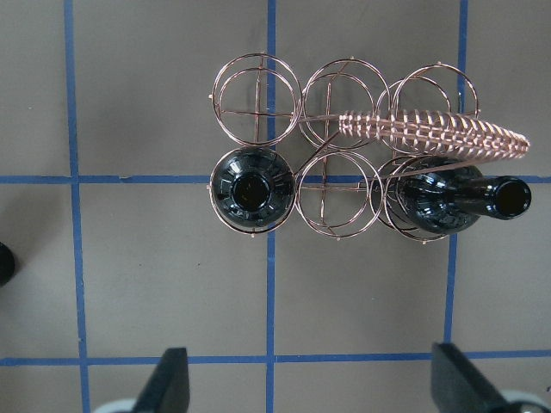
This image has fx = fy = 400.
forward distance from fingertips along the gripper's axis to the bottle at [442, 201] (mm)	176
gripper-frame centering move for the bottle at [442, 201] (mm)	right by 125, up by 46
